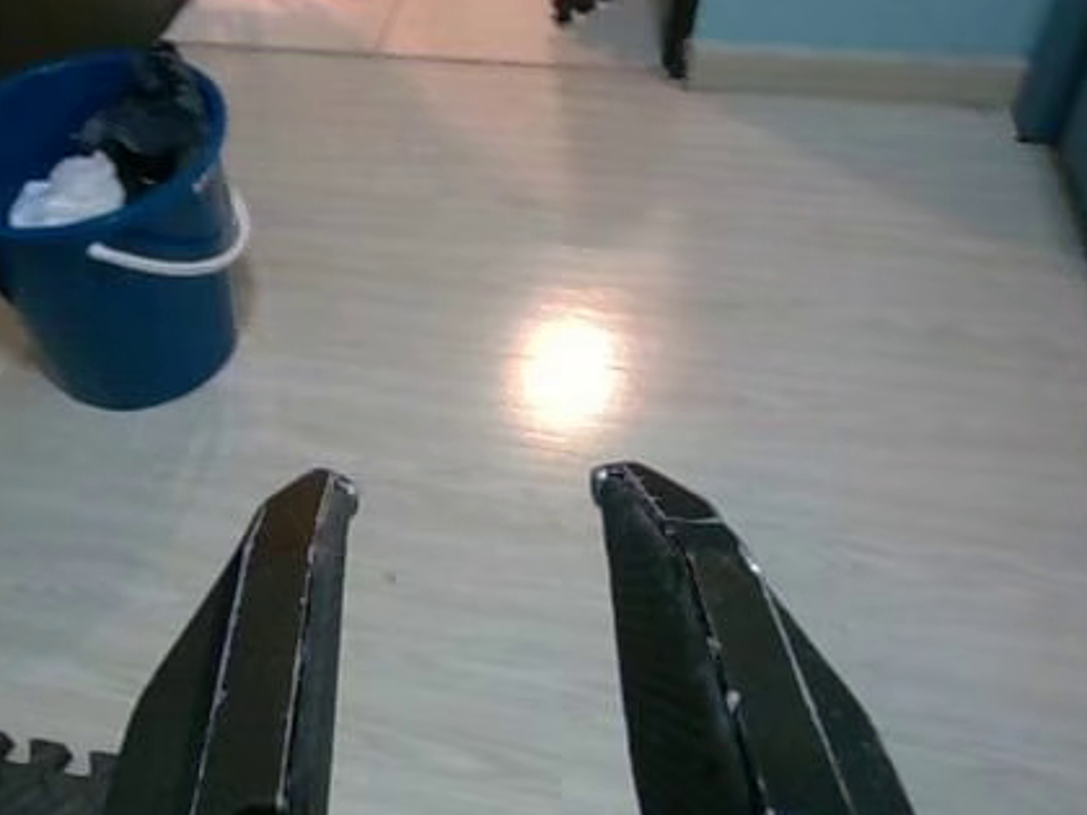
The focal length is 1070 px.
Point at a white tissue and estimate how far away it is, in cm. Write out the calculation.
Location: (81, 187)
Endpoints: (10, 207), (117, 177)
Size in pixels = √((117 - 10)² + (207 - 177)²) = 111 px
Actual size ≈ 11.5 cm
Depth = focal length × actual size / size in pixels = 1070 × 11.5 / 111 = 110.9 cm
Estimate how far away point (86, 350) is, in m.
1.038
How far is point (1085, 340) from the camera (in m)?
1.096
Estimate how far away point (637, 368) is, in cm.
111.1
